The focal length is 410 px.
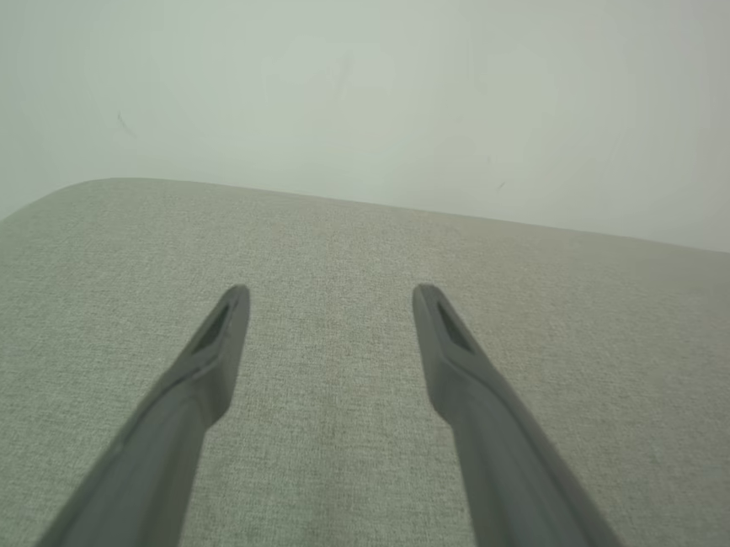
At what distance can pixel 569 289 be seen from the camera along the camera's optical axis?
0.358 meters

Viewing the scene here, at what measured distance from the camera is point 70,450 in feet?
0.588

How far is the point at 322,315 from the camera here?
280mm

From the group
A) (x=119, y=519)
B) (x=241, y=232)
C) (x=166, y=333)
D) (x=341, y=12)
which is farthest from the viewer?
(x=341, y=12)

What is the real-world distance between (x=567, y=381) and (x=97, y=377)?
0.922ft

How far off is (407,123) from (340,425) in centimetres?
51.1

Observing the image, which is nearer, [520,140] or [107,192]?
[107,192]

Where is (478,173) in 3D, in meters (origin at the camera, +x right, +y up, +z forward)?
(0.177, 0.156, 0.663)

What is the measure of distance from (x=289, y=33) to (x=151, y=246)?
0.384 meters

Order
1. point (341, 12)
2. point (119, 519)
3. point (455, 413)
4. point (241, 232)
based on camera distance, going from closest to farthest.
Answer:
point (119, 519) < point (455, 413) < point (241, 232) < point (341, 12)

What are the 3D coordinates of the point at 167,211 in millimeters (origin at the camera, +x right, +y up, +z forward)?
(-195, 62, 391)

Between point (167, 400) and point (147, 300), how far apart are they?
9.02 inches

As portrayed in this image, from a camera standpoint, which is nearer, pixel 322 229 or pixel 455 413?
pixel 455 413

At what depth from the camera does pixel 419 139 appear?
0.631 metres

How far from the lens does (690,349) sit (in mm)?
315

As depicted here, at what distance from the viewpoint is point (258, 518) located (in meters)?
0.173

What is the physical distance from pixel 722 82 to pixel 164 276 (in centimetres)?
78.2

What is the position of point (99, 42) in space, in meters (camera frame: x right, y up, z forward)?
(-0.365, 0.321, 0.534)

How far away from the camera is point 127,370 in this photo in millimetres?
219

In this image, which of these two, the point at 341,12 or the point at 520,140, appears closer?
the point at 341,12

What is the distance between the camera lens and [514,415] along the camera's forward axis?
0.234ft

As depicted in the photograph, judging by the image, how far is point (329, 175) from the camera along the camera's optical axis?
25.55 inches

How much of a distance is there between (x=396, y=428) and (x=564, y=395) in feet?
0.364
